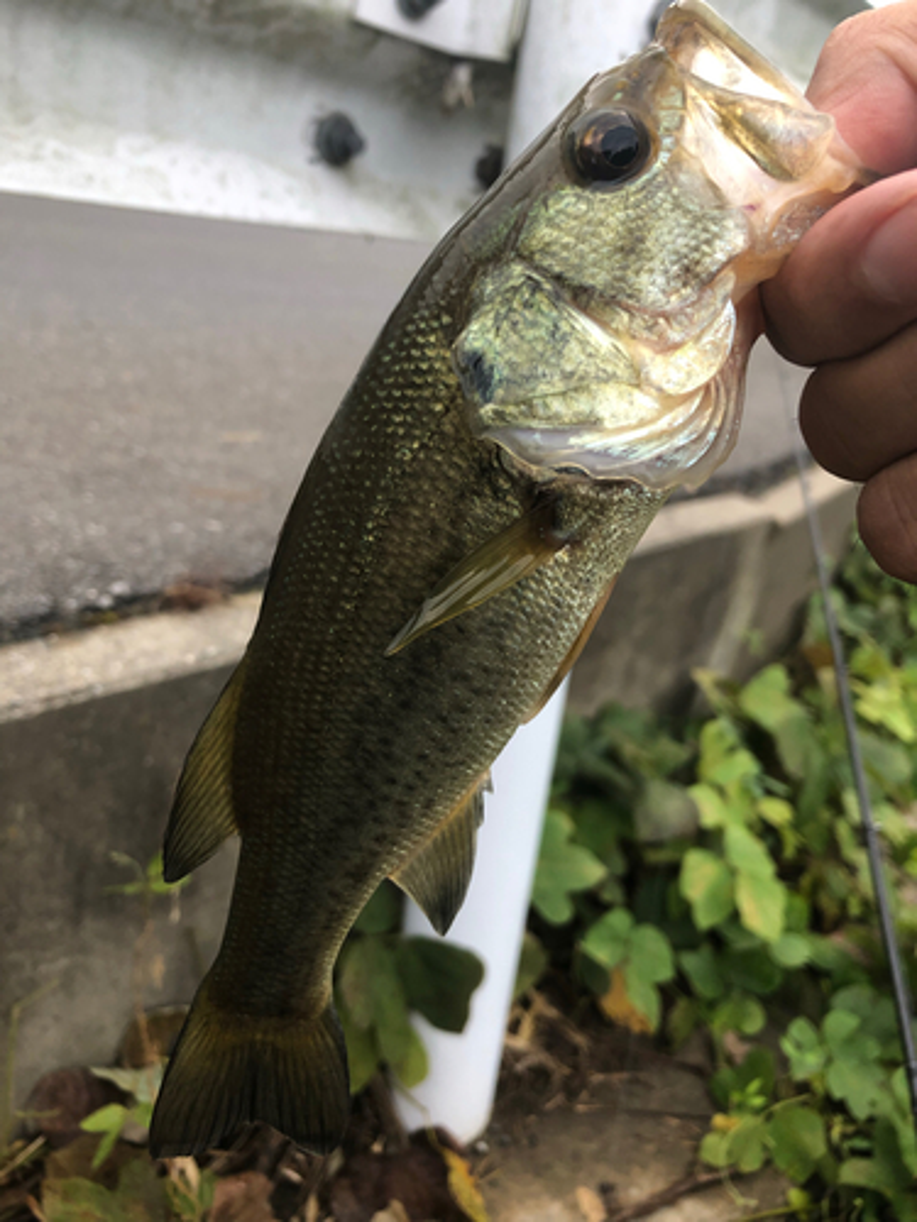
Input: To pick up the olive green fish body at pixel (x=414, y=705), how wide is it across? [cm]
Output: About 4.6 cm.
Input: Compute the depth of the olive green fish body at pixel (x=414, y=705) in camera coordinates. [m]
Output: Close to 0.215 m.
